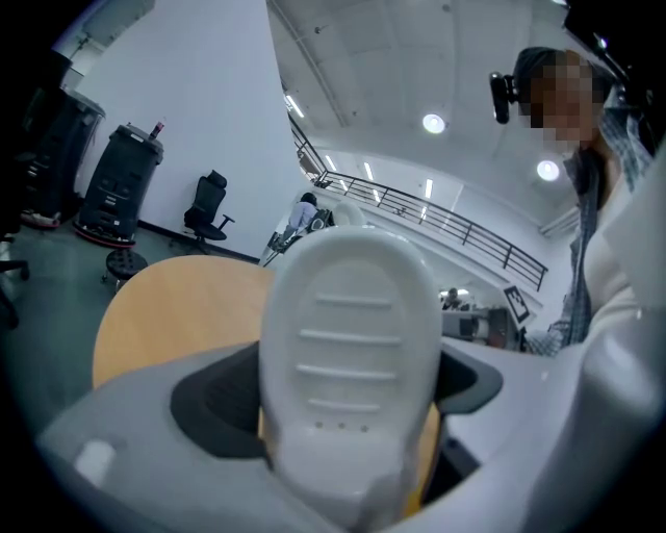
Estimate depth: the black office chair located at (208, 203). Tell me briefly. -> Close to 155 cm.
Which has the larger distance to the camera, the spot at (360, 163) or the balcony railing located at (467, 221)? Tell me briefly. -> The spot at (360, 163), it's more distant.
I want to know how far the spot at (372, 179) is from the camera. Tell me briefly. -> Around 415 cm.
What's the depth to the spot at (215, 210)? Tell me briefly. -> Around 172 cm.
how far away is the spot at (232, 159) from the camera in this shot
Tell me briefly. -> Its depth is about 159 cm.
